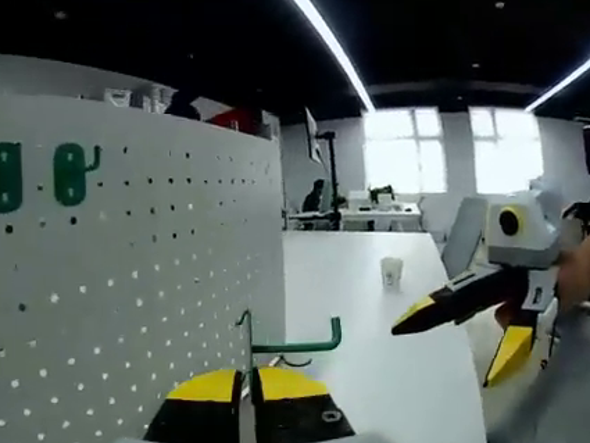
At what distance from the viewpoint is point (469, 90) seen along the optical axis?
4.244 m

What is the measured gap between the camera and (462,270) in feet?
2.604

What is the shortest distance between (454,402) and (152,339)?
41.3 centimetres

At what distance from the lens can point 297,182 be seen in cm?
547.4

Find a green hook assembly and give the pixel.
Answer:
[290,347]

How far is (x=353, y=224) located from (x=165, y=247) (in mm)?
4008

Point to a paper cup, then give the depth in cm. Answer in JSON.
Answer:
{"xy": [392, 272], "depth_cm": 81.5}

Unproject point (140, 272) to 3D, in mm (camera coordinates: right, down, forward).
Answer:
(-128, 43, 219)

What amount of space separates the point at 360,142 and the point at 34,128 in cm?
584.4

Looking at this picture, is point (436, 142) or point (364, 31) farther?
point (436, 142)

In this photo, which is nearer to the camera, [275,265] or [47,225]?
[47,225]

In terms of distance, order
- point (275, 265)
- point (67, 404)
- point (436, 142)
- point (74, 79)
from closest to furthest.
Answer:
point (67, 404), point (275, 265), point (74, 79), point (436, 142)

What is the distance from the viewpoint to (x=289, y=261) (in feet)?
3.995

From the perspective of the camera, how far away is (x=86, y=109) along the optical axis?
0.165m

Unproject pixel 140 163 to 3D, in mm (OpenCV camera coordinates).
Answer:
(-128, -51, 219)

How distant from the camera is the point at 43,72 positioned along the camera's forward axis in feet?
5.651

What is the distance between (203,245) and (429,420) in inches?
14.69

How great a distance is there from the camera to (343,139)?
565.6cm

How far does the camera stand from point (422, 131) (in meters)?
5.243
